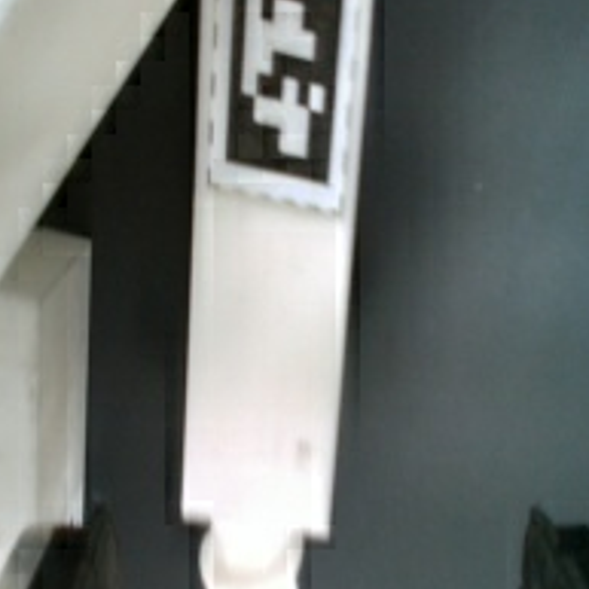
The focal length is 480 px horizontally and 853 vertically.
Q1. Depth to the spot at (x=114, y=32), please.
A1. Close to 8cm.

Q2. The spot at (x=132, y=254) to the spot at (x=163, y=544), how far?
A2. My estimate is 5cm.

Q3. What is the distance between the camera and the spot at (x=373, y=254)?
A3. 13cm, roughly.

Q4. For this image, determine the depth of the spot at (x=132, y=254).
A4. I'd say 12cm.

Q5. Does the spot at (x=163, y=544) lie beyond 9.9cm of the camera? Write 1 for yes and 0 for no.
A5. 1

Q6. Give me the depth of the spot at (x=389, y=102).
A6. Depth: 12cm.

